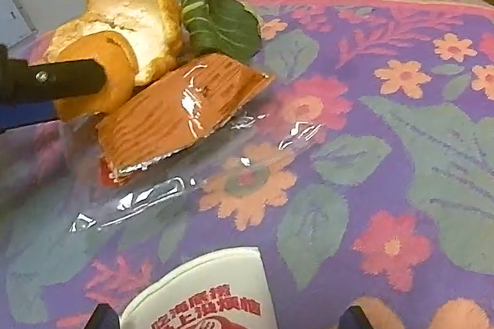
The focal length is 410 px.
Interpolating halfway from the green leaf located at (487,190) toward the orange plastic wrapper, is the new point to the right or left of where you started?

left

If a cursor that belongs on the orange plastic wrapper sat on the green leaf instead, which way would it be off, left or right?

right

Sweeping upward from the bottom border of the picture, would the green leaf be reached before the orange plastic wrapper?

yes

